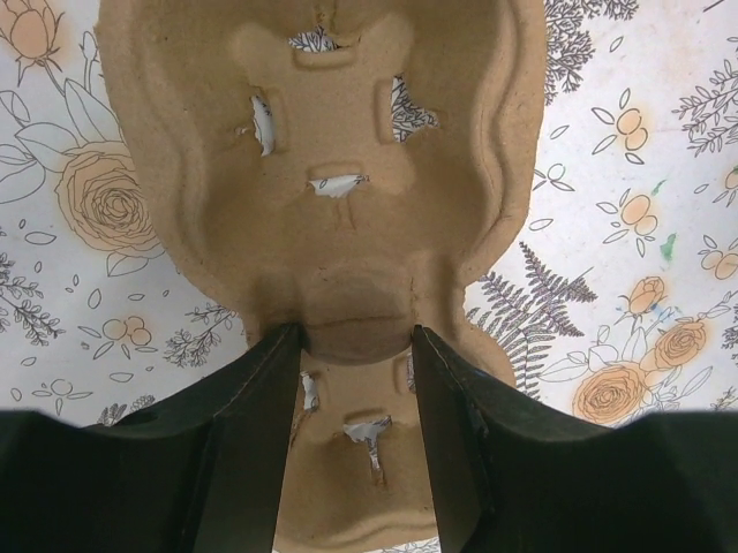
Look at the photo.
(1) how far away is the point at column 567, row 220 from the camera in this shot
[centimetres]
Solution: 18.1cm
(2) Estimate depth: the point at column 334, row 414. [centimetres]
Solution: 20.0cm
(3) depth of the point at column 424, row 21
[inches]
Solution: 5.1in
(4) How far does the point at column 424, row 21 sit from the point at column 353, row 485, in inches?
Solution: 6.8in
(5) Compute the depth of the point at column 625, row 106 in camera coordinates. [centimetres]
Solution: 16.5cm
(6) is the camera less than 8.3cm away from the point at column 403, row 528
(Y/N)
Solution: N
